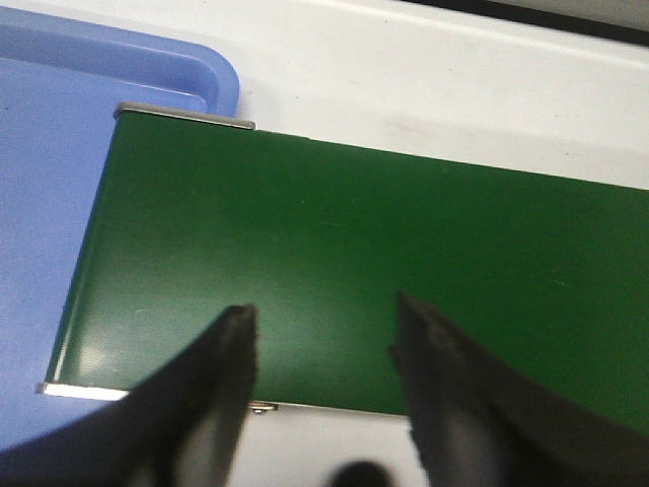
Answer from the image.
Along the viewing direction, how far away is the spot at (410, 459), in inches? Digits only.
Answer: 11.9
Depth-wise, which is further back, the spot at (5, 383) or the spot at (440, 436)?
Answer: spot at (5, 383)
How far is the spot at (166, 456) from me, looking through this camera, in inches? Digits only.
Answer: 2.7
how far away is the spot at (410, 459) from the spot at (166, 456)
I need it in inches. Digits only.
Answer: 10.6
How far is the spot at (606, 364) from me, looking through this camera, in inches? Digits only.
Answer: 11.0
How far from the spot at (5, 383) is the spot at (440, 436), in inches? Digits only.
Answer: 11.1
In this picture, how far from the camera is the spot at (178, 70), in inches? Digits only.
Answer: 13.9
